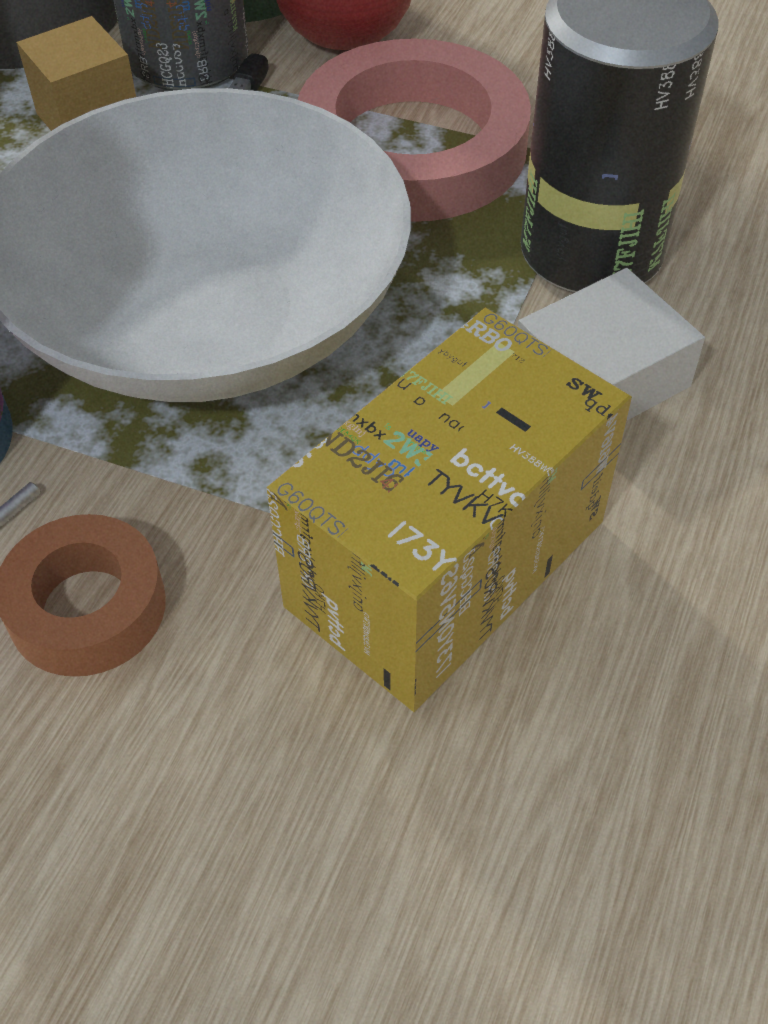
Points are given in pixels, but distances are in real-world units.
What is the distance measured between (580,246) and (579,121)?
6.0cm

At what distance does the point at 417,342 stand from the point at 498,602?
14.9 centimetres

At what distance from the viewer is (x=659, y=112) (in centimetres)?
46.0

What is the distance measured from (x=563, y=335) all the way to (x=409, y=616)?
16.7 cm

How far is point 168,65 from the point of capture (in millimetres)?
618

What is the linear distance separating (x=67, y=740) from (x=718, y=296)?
0.337 m

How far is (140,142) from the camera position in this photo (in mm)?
550

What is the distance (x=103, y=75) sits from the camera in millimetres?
584

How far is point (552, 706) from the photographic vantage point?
0.419 metres

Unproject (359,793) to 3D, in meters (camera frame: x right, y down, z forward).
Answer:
(-0.008, 0.094, 0.401)

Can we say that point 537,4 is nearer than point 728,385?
No

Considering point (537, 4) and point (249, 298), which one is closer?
point (249, 298)

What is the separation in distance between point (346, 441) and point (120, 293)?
191 millimetres

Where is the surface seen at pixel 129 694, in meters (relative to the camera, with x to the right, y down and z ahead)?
(-0.090, 0.064, 0.423)

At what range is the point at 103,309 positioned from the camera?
1.738 ft

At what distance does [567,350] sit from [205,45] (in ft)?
0.896

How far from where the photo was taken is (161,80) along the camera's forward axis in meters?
0.626

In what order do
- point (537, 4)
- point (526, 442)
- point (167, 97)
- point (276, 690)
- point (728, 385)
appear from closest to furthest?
point (526, 442), point (276, 690), point (728, 385), point (167, 97), point (537, 4)

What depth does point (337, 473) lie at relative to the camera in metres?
0.387

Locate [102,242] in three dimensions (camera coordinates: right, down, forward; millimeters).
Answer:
(-128, -122, 545)

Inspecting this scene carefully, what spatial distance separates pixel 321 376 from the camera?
512mm

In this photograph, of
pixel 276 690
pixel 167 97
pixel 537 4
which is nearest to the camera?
pixel 276 690
